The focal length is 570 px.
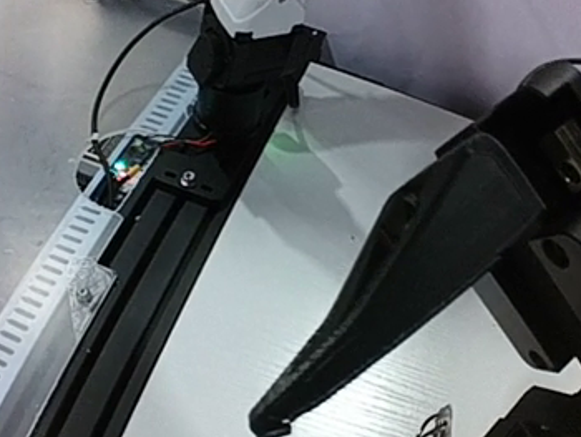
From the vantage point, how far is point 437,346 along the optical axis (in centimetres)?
44.6

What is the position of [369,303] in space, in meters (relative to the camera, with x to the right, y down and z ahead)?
(0.015, 0.017, 0.110)

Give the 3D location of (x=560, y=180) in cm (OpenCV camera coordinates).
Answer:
(5.8, -0.8, 11.3)

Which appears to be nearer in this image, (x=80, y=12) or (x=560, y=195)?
(x=560, y=195)

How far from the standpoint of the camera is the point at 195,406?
38.4 cm

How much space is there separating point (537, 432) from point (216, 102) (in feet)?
1.334

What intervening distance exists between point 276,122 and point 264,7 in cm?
17.1

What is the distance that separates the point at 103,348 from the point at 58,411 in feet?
0.193

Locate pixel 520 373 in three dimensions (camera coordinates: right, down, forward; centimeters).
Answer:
(19.3, 13.0, 44.1)

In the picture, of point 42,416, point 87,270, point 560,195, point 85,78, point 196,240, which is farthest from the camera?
point 85,78

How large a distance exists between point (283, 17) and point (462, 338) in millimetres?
298

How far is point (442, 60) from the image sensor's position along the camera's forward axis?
0.634 meters

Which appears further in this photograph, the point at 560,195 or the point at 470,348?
the point at 470,348

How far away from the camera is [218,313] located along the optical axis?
0.432 m

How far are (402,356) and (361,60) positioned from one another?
0.385 meters

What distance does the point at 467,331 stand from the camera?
18.06 inches

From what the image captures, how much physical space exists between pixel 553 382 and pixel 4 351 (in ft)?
1.455

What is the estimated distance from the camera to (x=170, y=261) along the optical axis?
0.453 meters

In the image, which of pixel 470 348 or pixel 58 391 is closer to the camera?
pixel 58 391

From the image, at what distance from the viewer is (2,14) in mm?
618

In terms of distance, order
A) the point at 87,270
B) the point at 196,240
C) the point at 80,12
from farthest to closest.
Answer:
1. the point at 80,12
2. the point at 196,240
3. the point at 87,270

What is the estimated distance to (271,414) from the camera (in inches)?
4.60

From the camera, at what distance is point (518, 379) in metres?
0.437
